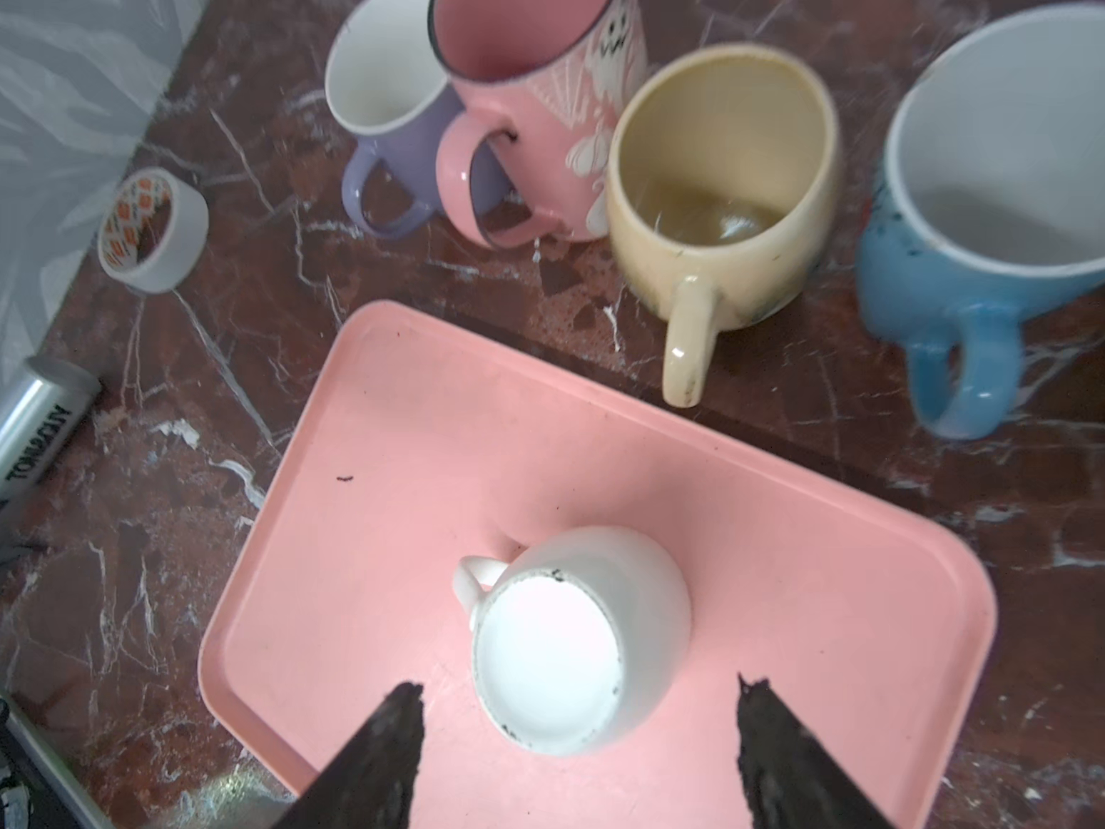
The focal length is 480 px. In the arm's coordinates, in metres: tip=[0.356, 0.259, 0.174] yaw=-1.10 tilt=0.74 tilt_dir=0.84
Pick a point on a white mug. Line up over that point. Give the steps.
White mug: pixel (580, 615)
Where the gripper would land: (630, 643)
Offset right in the image ≈ -0.016 m
Offset up in the image ≈ 0.008 m
Image right, in the arm's axes = (cos(yaw), sin(yaw)) = (cos(-1.10), sin(-1.10)) = (0.454, -0.891)
Image up, in the arm's axes = (-sin(yaw), cos(yaw)) = (0.891, 0.454)
Move = offset right × image right + offset up × image up = -0.016 × (0.454, -0.891) + 0.008 × (0.891, 0.454) = (0.000, 0.018) m
Goal = tip + move = (0.356, 0.259) + (0.000, 0.018) = (0.356, 0.277) m
Distance to move = √(0.000² + 0.018²) = 0.018 m
Lined up already (within 0.02 m)? 0.018 < 0.02, so yes
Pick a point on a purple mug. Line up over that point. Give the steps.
Purple mug: pixel (389, 95)
Where the gripper would land: (630, 643)
Offset right in the image ≈ -0.145 m
Offset up in the image ≈ 0.273 m
Image right, in the arm's axes = (cos(yaw), sin(yaw)) = (cos(-1.10), sin(-1.10)) = (0.454, -0.891)
Image up, in the arm's axes = (-sin(yaw), cos(yaw)) = (0.891, 0.454)
Move = offset right × image right + offset up × image up = -0.145 × (0.454, -0.891) + 0.273 × (0.891, 0.454) = (0.177, 0.253) m
Goal = tip + move = (0.356, 0.259) + (0.177, 0.253) = (0.533, 0.512) m
Distance to move = √(0.177² + 0.253²) = 0.309 m
Lined up already (within 0.02 m)? 0.309 ≥ 0.02, so no
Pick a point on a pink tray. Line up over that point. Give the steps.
Pink tray: pixel (456, 449)
Where the gripper would land: (630, 643)
Offset right in the image ≈ -0.124 m
Offset up in the image ≈ 0.082 m
Image right, in the arm's axes = (cos(yaw), sin(yaw)) = (cos(-1.10), sin(-1.10)) = (0.454, -0.891)
Image up, in the arm's axes = (-sin(yaw), cos(yaw)) = (0.891, 0.454)
Move = offset right × image right + offset up × image up = -0.124 × (0.454, -0.891) + 0.082 × (0.891, 0.454) = (0.017, 0.148) m
Goal = tip + move = (0.356, 0.259) + (0.017, 0.148) = (0.373, 0.407) m
Distance to move = √(0.017² + 0.148²) = 0.149 m
Lined up already (within 0.02 m)? 0.149 ≥ 0.02, so no
